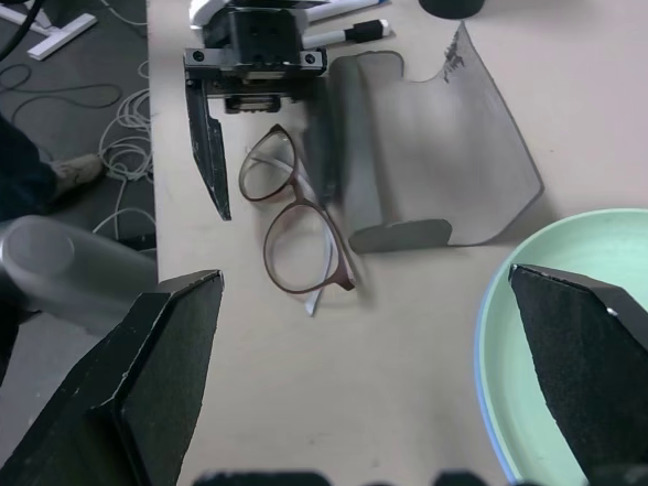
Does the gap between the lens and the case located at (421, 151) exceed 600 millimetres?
no
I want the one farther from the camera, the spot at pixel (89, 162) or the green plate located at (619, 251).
the spot at pixel (89, 162)
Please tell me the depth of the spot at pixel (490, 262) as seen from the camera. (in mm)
~240 millimetres
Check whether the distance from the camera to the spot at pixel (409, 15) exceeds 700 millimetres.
no
